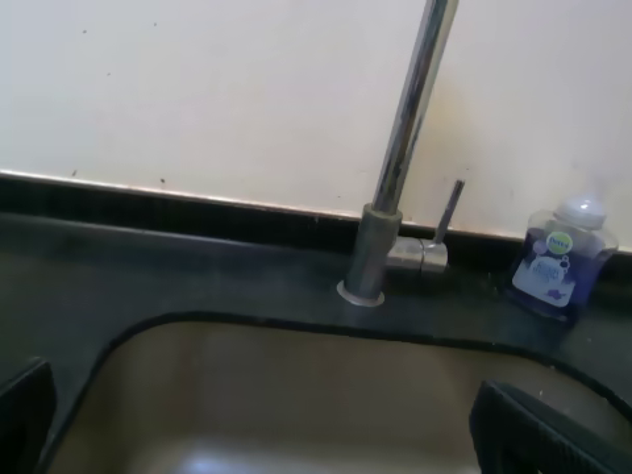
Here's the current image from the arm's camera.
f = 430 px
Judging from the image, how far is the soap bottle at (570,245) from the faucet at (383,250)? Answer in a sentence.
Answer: The real-world distance between the soap bottle at (570,245) and the faucet at (383,250) is approximately 19.5 centimetres.
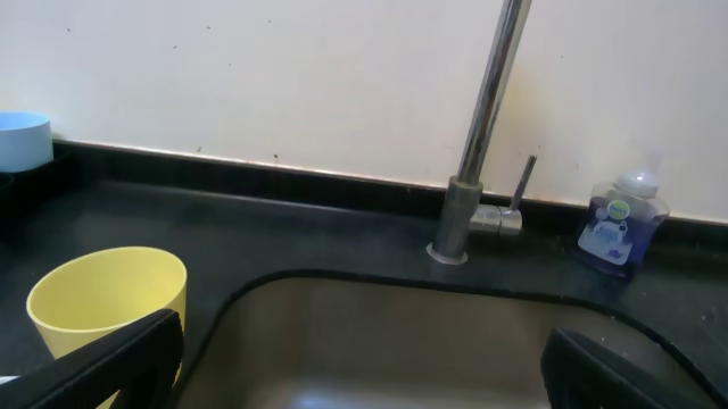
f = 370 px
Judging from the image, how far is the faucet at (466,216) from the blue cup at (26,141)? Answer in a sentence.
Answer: The real-world distance between the faucet at (466,216) and the blue cup at (26,141) is approximately 49.4 centimetres.
